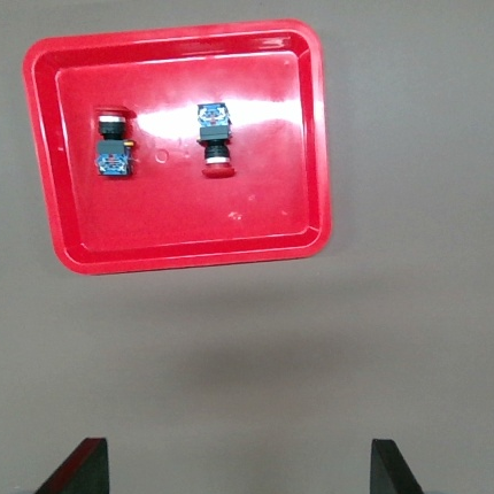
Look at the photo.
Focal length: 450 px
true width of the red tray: 330 millimetres
